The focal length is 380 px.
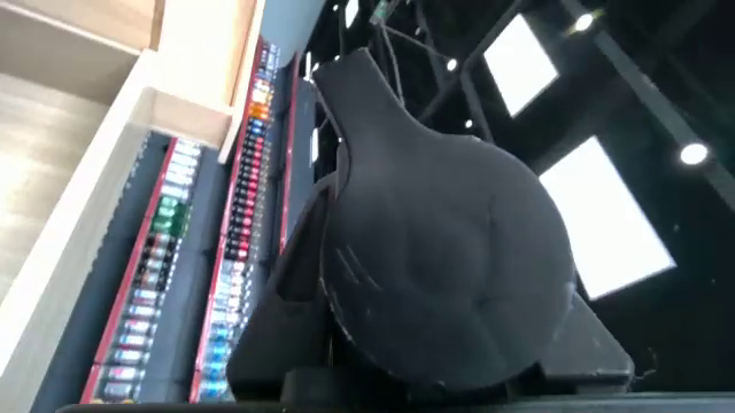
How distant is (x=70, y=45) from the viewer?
689 mm

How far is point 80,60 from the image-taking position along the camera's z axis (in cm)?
71.3

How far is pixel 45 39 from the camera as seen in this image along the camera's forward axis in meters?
0.68

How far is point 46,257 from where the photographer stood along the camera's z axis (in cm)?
39.3

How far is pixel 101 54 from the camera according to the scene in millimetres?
705

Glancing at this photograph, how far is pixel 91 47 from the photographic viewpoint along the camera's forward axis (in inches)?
27.34
